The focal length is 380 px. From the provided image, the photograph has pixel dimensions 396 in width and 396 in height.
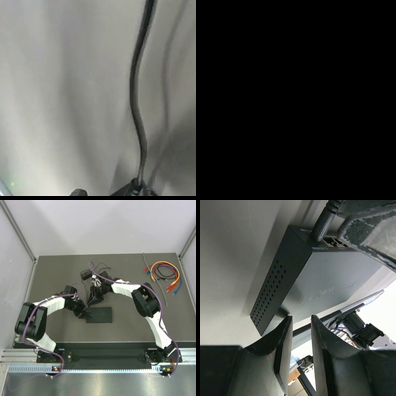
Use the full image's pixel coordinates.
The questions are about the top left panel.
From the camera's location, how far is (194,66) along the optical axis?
0.11 meters

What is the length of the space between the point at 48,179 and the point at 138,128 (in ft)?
0.47

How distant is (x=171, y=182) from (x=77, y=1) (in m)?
0.08

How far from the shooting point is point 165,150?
141 millimetres

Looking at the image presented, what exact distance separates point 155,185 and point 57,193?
0.425ft

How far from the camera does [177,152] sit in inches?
5.30

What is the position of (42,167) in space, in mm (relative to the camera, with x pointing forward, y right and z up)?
(271, -39, -49)

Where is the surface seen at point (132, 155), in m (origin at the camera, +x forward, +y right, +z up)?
(0.162, 0.015, -0.025)

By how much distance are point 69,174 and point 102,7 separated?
12.2 centimetres

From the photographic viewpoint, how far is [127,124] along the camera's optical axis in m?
0.15

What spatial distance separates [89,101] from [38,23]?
44 mm

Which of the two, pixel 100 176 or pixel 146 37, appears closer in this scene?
pixel 146 37

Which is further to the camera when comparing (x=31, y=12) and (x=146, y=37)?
(x=31, y=12)

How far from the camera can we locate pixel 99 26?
145mm

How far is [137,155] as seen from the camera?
0.16 metres

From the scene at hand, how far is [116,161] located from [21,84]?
8.9 cm

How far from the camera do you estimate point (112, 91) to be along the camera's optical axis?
0.506ft

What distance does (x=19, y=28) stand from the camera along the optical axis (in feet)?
0.67

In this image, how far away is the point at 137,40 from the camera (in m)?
0.13

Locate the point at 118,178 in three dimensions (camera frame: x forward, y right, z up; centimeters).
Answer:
(18.1, 1.0, -3.9)
